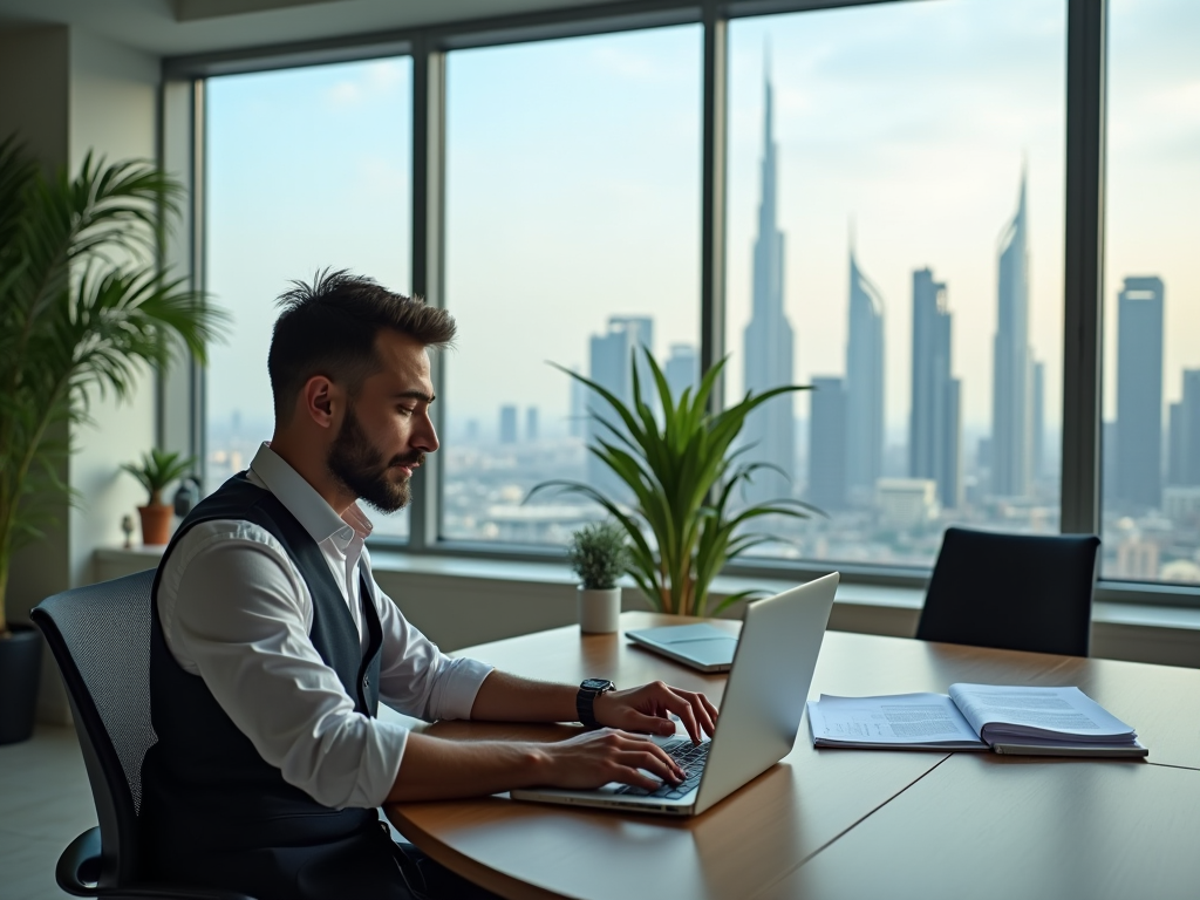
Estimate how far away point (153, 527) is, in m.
5.176
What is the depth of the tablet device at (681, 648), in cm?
240.6
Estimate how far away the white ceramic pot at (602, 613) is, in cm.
266.6
